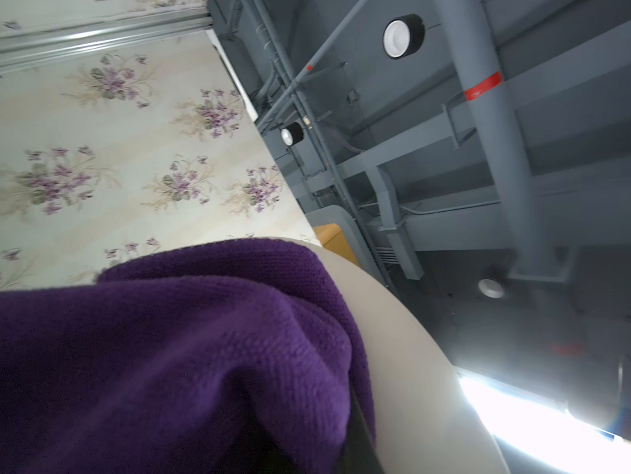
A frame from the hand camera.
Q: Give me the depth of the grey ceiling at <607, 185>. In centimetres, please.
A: The camera is 139.8 cm from the grey ceiling at <607, 185>.
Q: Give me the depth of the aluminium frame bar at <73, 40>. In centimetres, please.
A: The camera is 55.0 cm from the aluminium frame bar at <73, 40>.
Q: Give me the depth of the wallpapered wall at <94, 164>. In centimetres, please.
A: The camera is 57.9 cm from the wallpapered wall at <94, 164>.
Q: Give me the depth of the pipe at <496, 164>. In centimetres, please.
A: The camera is 147.7 cm from the pipe at <496, 164>.
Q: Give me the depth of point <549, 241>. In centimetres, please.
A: The camera is 155.3 cm from point <549, 241>.
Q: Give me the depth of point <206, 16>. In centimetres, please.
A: The camera is 69.1 cm from point <206, 16>.
